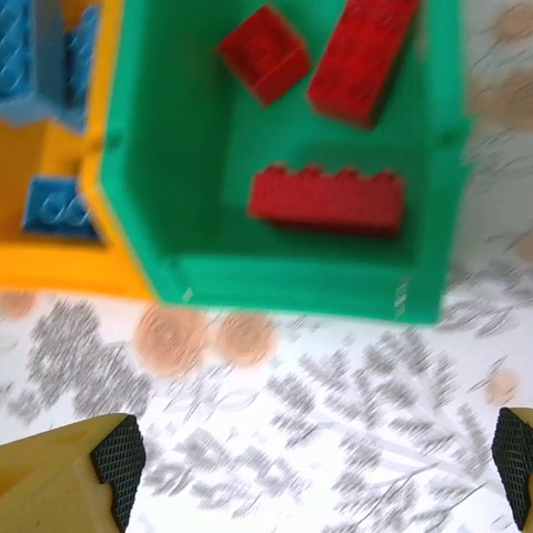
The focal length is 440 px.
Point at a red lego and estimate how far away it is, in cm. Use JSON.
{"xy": [267, 54], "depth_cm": 20.6}
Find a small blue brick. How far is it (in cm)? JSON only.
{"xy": [22, 30], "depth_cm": 21.3}
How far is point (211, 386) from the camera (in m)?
0.217
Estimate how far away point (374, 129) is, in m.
0.209
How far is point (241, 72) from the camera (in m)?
0.206
